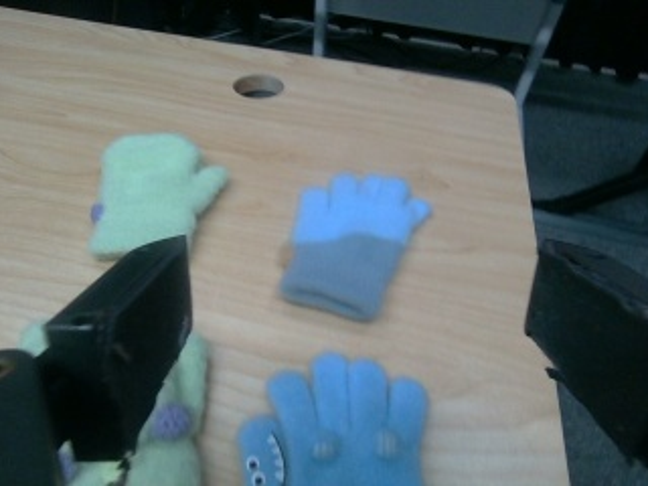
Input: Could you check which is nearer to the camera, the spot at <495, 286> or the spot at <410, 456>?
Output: The spot at <410, 456>
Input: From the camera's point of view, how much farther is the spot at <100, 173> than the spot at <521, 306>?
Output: 2 inches
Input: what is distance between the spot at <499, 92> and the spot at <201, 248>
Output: 14 inches
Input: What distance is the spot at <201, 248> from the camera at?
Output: 11 inches
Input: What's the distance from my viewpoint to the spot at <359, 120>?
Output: 16 inches
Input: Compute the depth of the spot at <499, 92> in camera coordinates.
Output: 18 inches
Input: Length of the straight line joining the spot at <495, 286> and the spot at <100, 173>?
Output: 11 inches
